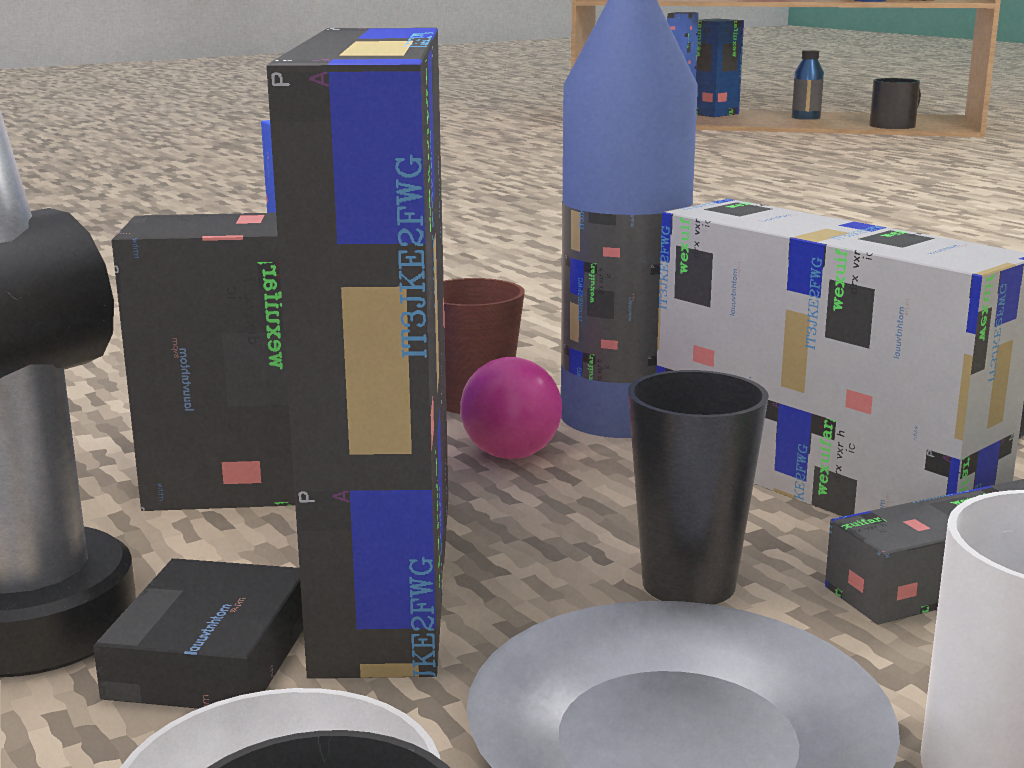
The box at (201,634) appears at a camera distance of 57.9 centimeters.
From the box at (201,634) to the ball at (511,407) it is 28.6 centimeters.
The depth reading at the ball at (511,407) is 80.8 centimeters.
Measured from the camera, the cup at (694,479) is 62.9 centimeters away.
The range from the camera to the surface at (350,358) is 54.5 centimeters.
